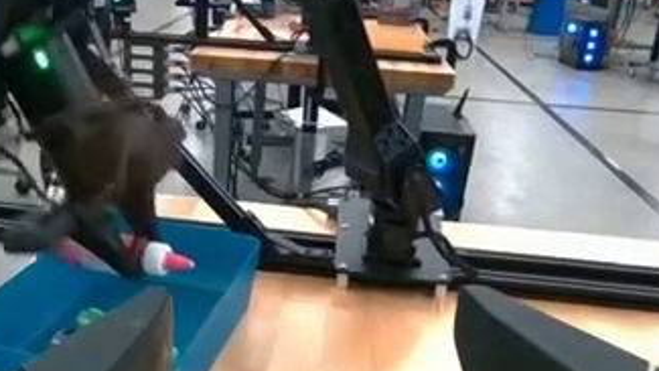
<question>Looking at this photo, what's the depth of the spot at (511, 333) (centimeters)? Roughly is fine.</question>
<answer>roughly 9 centimetres</answer>
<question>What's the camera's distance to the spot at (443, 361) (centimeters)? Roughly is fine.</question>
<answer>roughly 62 centimetres</answer>
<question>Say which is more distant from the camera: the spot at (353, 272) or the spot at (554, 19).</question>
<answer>the spot at (554, 19)</answer>
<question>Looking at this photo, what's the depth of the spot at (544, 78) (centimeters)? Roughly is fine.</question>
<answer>roughly 582 centimetres</answer>
